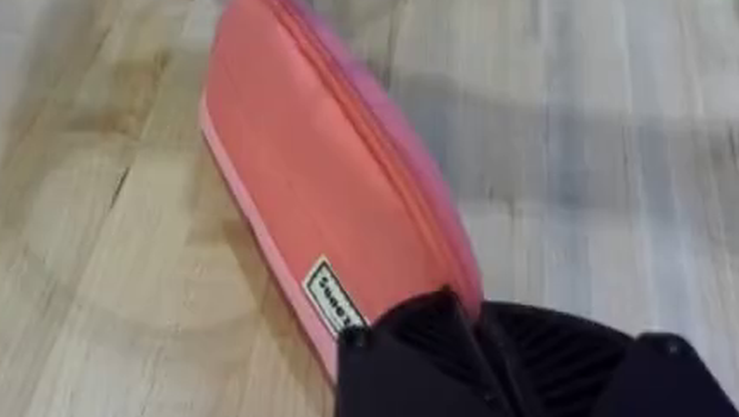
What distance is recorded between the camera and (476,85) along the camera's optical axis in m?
0.389

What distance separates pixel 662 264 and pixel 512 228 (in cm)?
7.6

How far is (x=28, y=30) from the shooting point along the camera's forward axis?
1.306ft

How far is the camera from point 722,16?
43.3cm

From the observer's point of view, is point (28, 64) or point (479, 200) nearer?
point (479, 200)

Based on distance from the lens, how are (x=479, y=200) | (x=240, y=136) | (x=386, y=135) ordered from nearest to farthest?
1. (x=386, y=135)
2. (x=240, y=136)
3. (x=479, y=200)

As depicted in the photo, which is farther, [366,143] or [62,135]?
[62,135]

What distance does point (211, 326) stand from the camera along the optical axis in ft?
0.971

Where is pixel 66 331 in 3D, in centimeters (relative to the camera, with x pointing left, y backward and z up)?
(14.6, -29.0, -5.9)

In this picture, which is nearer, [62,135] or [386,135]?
[386,135]

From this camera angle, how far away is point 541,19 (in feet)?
1.387

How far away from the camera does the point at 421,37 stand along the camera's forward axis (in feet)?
1.343

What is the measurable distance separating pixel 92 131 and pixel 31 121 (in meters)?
0.038

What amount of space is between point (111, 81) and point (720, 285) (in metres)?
0.356

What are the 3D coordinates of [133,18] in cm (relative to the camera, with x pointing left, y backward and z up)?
(15.4, -40.8, 12.4)

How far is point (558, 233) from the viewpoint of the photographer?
1.101 feet

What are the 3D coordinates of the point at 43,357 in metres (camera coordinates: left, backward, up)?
(0.153, -0.283, -0.070)

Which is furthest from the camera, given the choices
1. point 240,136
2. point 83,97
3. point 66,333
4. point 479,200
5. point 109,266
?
point 83,97

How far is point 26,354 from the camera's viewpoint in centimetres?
28.3

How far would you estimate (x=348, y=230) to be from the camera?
8.61 inches

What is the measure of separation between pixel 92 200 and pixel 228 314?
0.103 m

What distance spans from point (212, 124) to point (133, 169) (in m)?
0.080

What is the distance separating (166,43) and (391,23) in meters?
0.145
